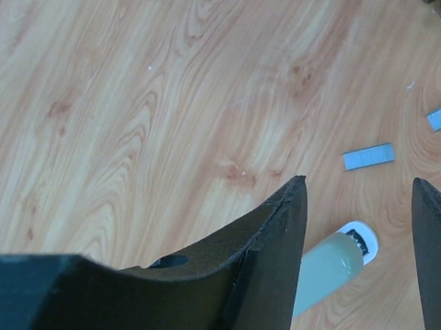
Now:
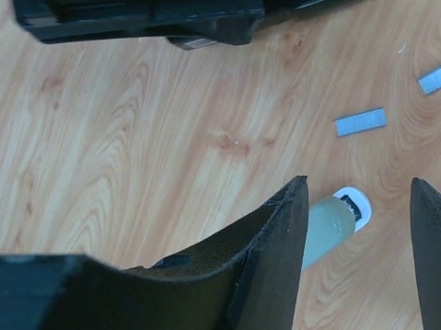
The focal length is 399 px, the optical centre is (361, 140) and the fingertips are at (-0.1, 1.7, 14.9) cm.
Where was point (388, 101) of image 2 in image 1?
[396, 136]
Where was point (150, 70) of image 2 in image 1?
[159, 98]
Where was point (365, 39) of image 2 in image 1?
[375, 74]
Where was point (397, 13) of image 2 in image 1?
[406, 49]
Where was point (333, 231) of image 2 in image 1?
[341, 268]
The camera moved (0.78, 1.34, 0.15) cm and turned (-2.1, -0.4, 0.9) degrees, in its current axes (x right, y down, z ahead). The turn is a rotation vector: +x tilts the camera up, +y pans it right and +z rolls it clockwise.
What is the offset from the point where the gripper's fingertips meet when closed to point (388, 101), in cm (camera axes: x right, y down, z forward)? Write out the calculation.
Match in image 1: (396, 136)
Lens distortion: small
With the camera's turn undone = (396, 136) rotated by (2.1, 0.4, -0.9) degrees = (399, 121)
Shift in y = 121 − 101 = 20 px
Pixels from centre = 121 − 140 = -19 px
Depth = (focal length × move down − pixels from centre × move ahead) / shift = (399 × 1.34 − (-19) × 0.15) / 20 = (534.66 − (-2.85)) / 20 = 537.51 / 20 = 26.9 cm
Right of the camera = (x − centre x) × depth / focal length = (388 − 361) × 26.9 / 399 = 1.8 cm
Down from the camera = (y − centre y) × depth / focal length = (101 − 140) × 26.9 / 399 = -2.6 cm
From the fingertips = (right, down, depth) − fingertips = (1.8, -2.6, 26.9) − (-0.1, 1.7, 14.9) = (1.9, -4.3, 12.0) cm
Would closing now pinch that exact spot? no
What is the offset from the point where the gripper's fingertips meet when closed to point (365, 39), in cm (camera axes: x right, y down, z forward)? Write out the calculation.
Match in image 1: (375, 74)
Lens distortion: small
With the camera's turn undone = (375, 74) rotated by (2.1, 0.4, -0.9) degrees = (377, 59)
Shift in y = 59 − 39 = 20 px
Pixels from centre = 59 − 140 = -81 px
Depth = (focal length × move down − pixels from centre × move ahead) / shift = (399 × 1.34 − (-81) × 0.15) / 20 = (534.66 − (-12.15)) / 20 = 546.81 / 20 = 27.3 cm
Right of the camera = (x − centre x) × depth / focal length = (365 − 361) × 27.3 / 399 = 0.3 cm
Down from the camera = (y − centre y) × depth / focal length = (39 − 140) × 27.3 / 399 = -6.9 cm
From the fingertips = (right, down, depth) − fingertips = (0.3, -6.9, 27.3) − (-0.1, 1.7, 14.9) = (0.4, -8.6, 12.4) cm
Would closing now pinch that exact spot? no
